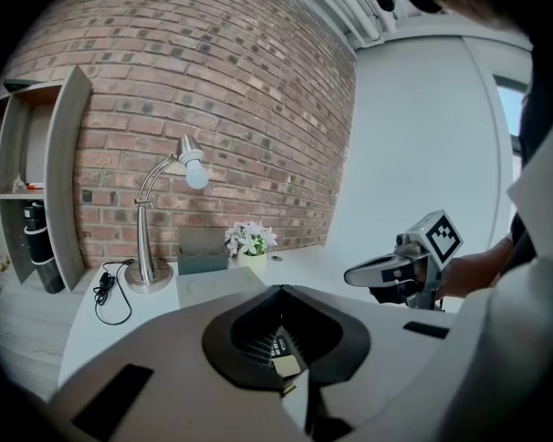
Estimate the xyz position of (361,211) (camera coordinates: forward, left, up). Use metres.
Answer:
(0.888, -0.609, 0.065)

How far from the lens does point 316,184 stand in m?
0.820

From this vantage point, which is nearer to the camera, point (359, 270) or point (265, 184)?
point (359, 270)

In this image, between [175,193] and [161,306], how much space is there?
0.348 metres

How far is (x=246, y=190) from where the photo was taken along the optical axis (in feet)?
1.850

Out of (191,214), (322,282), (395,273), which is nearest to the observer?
(395,273)

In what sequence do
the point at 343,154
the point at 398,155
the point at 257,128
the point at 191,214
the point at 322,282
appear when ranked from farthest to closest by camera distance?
the point at 343,154 → the point at 398,155 → the point at 322,282 → the point at 257,128 → the point at 191,214

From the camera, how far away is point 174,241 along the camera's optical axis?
44.1 cm

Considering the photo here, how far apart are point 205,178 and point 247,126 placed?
34.9 cm

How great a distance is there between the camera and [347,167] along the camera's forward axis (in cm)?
96.2

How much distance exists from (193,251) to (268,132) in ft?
1.841

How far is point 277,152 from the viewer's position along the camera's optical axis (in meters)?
0.595

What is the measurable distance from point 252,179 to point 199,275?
0.411 metres

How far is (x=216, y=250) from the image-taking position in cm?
46.9

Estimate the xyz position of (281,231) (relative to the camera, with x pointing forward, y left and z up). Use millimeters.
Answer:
(754, -27, -55)

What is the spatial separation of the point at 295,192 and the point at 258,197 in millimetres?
224

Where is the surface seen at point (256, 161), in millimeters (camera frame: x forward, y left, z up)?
(551, 83, 250)

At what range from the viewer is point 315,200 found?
2.819ft

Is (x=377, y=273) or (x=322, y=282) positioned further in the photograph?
(x=322, y=282)

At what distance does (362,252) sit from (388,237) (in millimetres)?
208

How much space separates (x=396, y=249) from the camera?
0.660 ft

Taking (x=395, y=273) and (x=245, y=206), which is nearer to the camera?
(x=395, y=273)

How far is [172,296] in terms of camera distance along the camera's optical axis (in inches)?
12.08
